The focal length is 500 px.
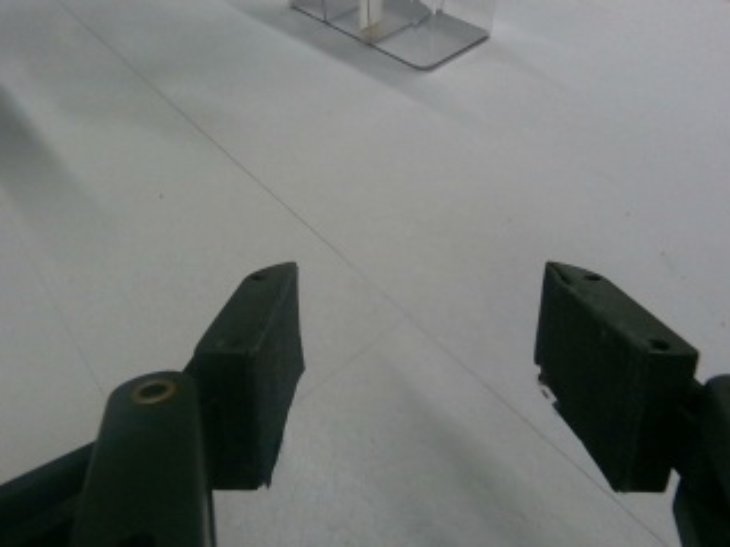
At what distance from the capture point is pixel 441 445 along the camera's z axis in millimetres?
142

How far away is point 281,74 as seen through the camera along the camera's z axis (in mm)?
271

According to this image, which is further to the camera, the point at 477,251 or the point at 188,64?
the point at 188,64

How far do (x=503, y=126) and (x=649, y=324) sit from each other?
0.175 m

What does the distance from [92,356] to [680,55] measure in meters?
0.313

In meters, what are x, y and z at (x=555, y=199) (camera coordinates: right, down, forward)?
(0.078, -0.030, 0.200)

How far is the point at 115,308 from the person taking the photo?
179mm

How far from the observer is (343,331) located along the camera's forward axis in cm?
16.8

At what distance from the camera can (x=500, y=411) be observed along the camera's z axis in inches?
5.81

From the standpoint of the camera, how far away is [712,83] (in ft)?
0.800

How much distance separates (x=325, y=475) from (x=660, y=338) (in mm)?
99

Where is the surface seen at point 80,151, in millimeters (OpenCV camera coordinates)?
(-137, -59, 240)

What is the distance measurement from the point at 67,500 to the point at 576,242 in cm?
17.5

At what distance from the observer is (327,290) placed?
178 mm

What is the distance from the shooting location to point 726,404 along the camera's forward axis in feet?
0.208

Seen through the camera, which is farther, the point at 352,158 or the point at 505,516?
the point at 352,158

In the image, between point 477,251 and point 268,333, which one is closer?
point 268,333

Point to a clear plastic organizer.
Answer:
(395, 26)
